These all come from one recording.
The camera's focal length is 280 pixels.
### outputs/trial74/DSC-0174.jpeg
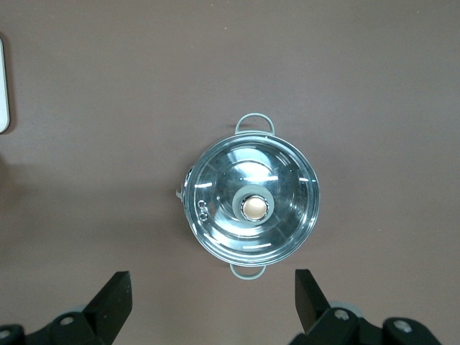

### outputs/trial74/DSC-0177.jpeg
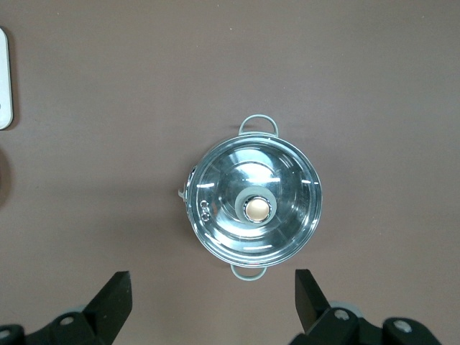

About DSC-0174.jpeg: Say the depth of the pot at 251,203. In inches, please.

Roughly 17.6 inches from the viewpoint.

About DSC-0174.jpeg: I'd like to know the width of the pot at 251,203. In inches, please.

It measures about 9.5 inches.

